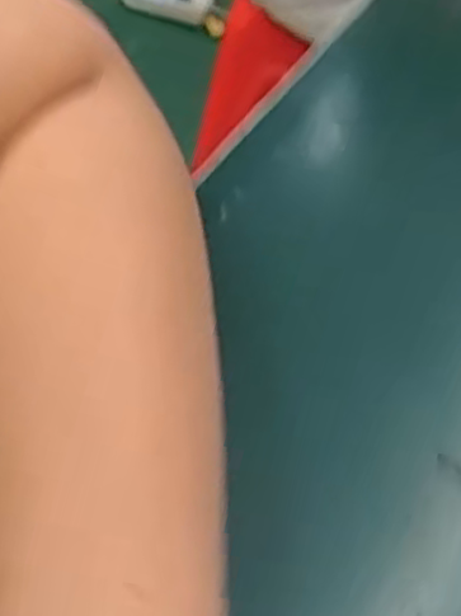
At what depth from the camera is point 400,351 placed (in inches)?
12.00

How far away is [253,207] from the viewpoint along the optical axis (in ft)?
1.05

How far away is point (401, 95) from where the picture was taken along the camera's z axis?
0.36m

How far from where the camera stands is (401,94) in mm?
359

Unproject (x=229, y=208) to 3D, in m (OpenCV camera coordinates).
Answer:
(-0.001, -0.036, 0.315)

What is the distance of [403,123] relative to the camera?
1.155 ft

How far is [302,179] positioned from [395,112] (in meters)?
0.06

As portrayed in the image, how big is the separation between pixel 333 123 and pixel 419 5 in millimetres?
93

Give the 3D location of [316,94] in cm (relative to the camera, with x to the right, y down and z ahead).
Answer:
(3.5, -8.6, 36.0)

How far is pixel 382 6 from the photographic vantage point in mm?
407

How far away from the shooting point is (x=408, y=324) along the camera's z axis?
30.7cm

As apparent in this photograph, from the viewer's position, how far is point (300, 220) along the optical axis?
1.055 feet

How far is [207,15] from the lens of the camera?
5.043 feet

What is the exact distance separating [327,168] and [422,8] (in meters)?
0.11

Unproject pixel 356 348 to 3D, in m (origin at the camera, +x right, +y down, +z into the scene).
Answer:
(0.046, 0.016, 0.311)
